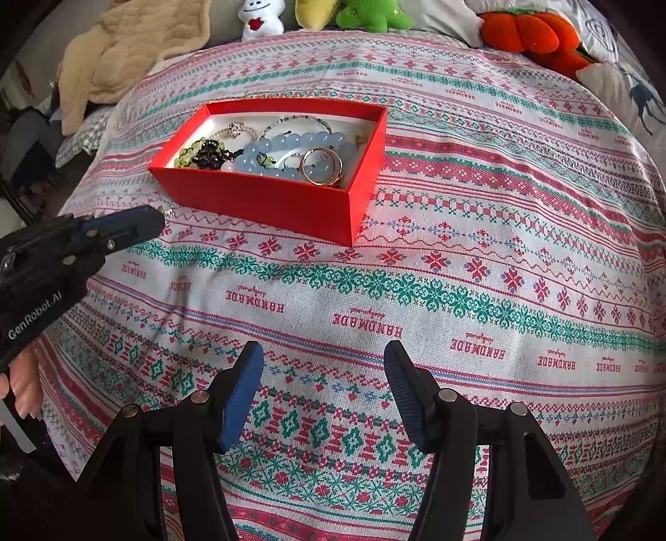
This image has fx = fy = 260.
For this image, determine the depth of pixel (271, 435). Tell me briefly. About 122 mm from the camera.
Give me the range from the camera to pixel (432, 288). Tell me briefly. Close to 143 mm.
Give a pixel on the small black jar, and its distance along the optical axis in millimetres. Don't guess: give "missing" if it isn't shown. missing
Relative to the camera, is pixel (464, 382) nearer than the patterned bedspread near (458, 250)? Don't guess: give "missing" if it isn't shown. Yes.
